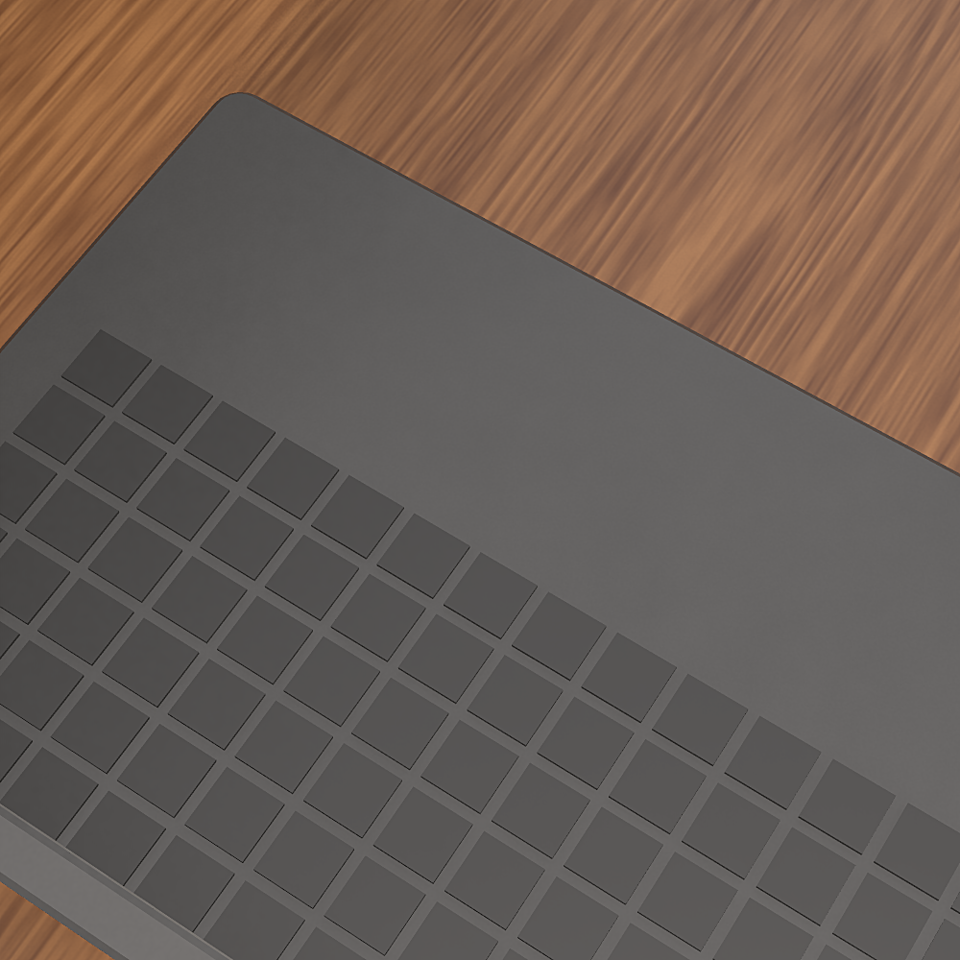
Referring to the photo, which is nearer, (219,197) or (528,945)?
(528,945)

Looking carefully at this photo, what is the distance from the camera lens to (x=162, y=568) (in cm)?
49.1

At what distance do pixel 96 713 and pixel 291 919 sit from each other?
6.7cm

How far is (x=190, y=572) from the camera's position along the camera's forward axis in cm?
49.1

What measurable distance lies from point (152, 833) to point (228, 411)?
0.354 feet

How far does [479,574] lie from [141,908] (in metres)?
0.227

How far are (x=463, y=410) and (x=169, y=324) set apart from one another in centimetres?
7.8

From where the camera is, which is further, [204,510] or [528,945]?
[204,510]

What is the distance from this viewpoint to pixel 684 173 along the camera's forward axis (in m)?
0.558

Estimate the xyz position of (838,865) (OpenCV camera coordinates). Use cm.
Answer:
(7.9, 8.5, 45.7)

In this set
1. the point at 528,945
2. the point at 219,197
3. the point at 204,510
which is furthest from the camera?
the point at 219,197

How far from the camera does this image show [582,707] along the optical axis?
18.68 inches

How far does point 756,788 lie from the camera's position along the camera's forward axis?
1.527 feet

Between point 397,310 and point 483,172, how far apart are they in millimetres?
57

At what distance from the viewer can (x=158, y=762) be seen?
469 millimetres

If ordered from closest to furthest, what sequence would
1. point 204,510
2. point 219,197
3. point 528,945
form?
point 528,945 → point 204,510 → point 219,197

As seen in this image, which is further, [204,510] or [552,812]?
[204,510]

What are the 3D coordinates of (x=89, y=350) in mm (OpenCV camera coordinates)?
(-98, -32, 518)

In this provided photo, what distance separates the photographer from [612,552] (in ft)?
1.618

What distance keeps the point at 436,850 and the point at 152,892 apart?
6.3 centimetres

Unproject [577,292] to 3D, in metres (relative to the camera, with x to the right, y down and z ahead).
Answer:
(0.025, -0.048, 0.527)

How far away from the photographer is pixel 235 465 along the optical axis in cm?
50.4

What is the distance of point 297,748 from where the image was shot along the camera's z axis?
47.0 centimetres
